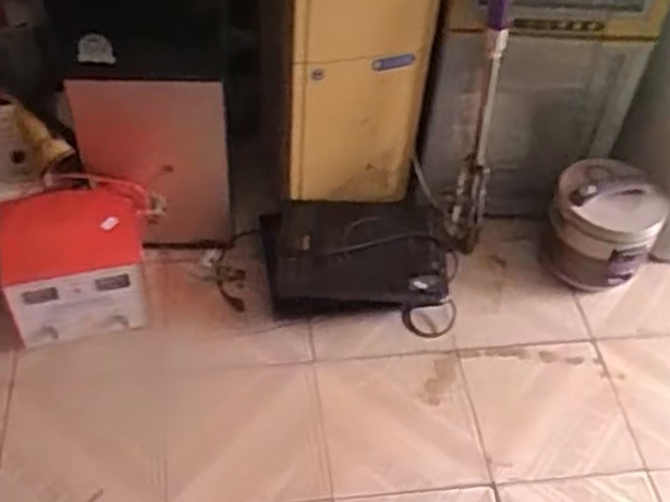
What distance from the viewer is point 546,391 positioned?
5.028 ft

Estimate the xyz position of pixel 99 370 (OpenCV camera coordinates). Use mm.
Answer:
(-450, 229, 1533)

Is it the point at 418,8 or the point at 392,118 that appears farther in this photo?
the point at 392,118

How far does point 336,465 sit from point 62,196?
0.707 metres

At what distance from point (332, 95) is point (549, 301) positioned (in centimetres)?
60.6

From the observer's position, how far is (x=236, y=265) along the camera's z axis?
5.315 ft

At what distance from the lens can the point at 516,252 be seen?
1716mm

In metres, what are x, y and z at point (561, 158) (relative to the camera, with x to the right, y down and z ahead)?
(0.458, -0.187, 1.659)

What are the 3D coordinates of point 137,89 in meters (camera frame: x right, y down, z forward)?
(-0.328, -0.267, 1.345)

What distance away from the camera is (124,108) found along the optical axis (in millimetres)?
1384

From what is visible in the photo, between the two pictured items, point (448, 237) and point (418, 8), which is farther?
point (448, 237)

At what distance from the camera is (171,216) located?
1583mm

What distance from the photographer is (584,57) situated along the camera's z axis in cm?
148.8

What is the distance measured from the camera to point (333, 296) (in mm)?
1541

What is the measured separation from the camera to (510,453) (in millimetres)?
1460

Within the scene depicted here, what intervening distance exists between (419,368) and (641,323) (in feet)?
1.479

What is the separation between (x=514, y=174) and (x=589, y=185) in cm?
19.2

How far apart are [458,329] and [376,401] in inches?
8.52

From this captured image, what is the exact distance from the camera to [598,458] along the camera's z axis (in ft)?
4.795

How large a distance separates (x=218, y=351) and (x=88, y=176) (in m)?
0.403
